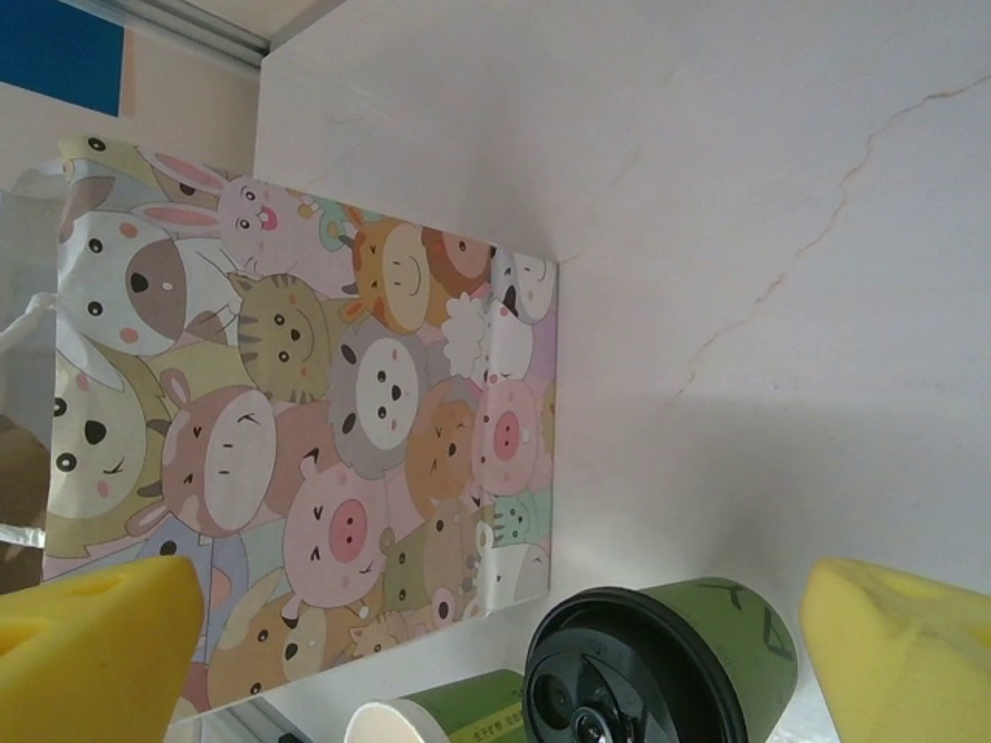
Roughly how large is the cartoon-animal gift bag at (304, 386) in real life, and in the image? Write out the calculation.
Physical span ≈ 19.9 cm
Edge pixels: (292, 680), (312, 196)
Span in pixels = √((312 - 292)² + (680 - 196)²) = 484 px
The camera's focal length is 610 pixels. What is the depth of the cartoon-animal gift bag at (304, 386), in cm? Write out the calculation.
Depth = focal length × physical span / span in pixels = 610 × 19.9 / 484 = 25.1 cm
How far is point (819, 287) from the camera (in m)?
0.282
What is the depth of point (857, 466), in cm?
26.7
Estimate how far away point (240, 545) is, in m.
0.223
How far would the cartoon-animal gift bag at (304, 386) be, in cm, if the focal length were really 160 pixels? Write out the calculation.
Depth = focal length × physical span / span in pixels = 160 × 19.9 / 484 = 6.6 cm
